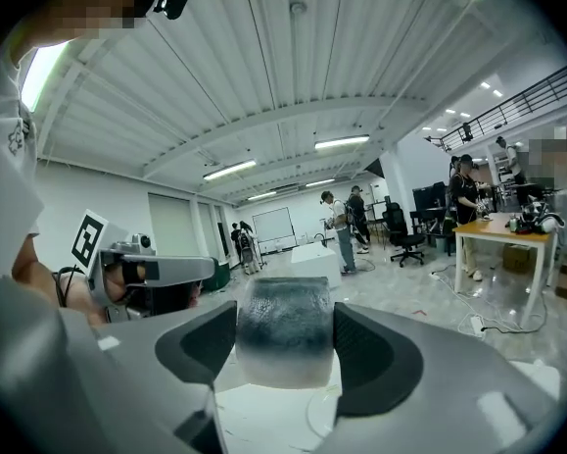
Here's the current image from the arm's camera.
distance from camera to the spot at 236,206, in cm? Approx. 541.1 cm
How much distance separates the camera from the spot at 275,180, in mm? Approx. 5015 mm
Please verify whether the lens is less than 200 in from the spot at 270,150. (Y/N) Y
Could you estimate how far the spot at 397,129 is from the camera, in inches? Approx. 104.6 in
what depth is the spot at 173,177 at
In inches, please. Approx. 121.1 in
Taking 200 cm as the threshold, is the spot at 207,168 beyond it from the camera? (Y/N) Y
